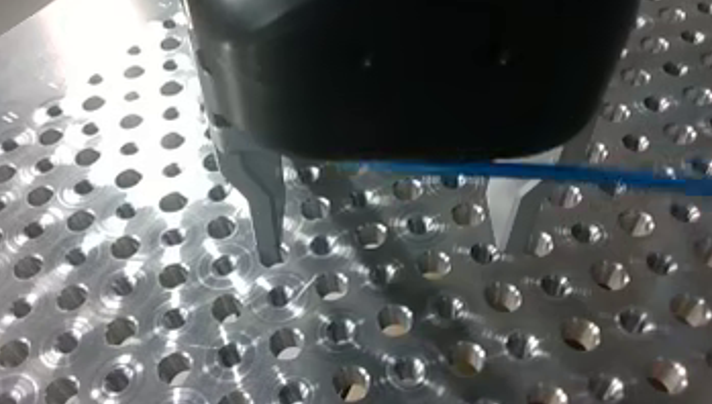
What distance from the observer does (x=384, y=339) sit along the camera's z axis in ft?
0.511

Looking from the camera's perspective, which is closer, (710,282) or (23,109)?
(710,282)

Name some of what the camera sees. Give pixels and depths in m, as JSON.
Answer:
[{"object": "perforated table", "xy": [107, 309], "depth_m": 0.169}]

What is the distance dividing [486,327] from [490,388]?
0.053ft

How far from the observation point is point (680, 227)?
0.171 metres

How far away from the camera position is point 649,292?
6.24 inches

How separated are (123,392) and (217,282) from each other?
3.7cm

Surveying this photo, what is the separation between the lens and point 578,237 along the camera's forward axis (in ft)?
0.570

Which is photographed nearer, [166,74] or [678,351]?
[678,351]

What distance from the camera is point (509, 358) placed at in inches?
5.91

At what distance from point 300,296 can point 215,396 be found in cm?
3.4

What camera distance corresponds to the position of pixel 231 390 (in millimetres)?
150

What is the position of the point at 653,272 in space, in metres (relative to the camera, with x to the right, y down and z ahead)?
(0.077, 0.018, 0.162)

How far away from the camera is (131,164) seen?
0.204 metres

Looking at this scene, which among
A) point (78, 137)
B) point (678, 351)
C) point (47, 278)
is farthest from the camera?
point (78, 137)

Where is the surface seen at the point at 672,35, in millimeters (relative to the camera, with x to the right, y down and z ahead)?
(111, -58, 222)

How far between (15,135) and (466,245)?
0.532ft

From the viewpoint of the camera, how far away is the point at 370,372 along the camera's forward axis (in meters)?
0.150
